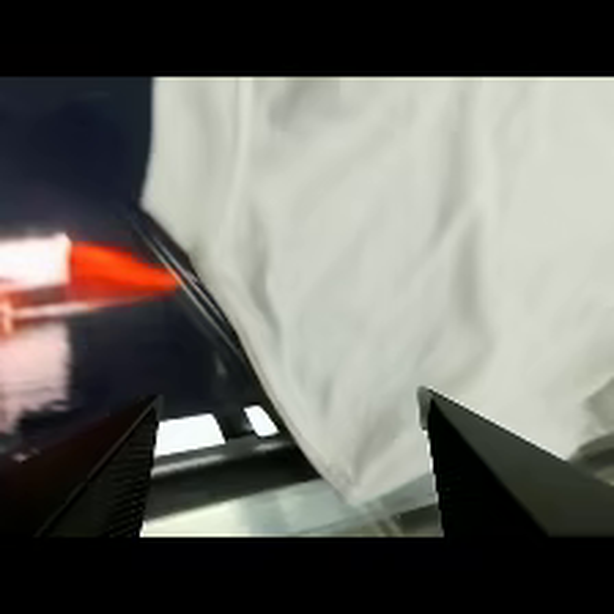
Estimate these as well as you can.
Input: So how far away from us is the spot at (560, 250) in this picture (millimeters)? No need to be exact. Return JSON.
Output: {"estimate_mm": 330}
Input: What is the depth value of the spot at (256, 174) (millimeters)? No need to be exact. Return JSON.
Output: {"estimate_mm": 238}
Input: I want to know how far the spot at (269, 116) is from the spot at (439, 212). Answer in millimeters. No need to be exact. Return JSON.
Output: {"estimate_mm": 90}
Input: Tell me how far it is between the spot at (256, 174) and the spot at (489, 239). Answer in millimeters. No need to be exact. Return JSON.
Output: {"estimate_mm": 122}
Input: Give the depth of the spot at (61, 327) relative to the camera. Answer in millimeters. No need to be exact. Return JSON.
Output: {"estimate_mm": 232}
Input: For this image, is the camera closer to the spot at (489, 239) or not, when compared with the spot at (269, 116)? Return JSON.
Output: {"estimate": false}
Input: What depth would a depth sensor at the camera report for the spot at (439, 212) (millimeters)? No need to be exact. Return JSON.
Output: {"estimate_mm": 282}
